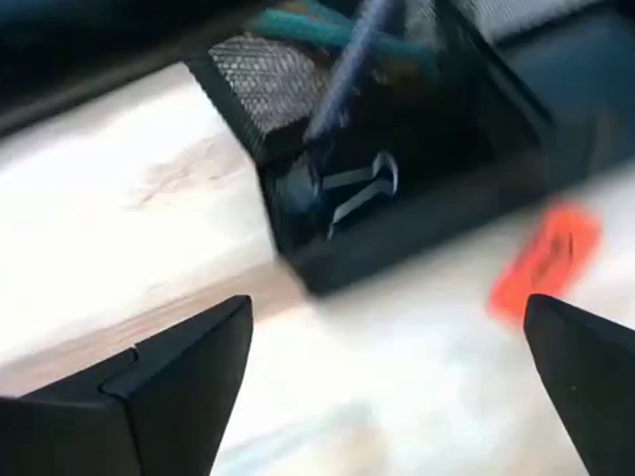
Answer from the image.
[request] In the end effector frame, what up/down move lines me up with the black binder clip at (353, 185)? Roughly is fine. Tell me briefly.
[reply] Should be 14mm up.
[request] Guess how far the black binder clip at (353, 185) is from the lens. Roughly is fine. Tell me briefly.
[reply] Roughly 191mm from the viewpoint.
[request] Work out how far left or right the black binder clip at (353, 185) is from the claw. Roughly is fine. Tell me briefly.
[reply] For the black binder clip at (353, 185): 10mm left.
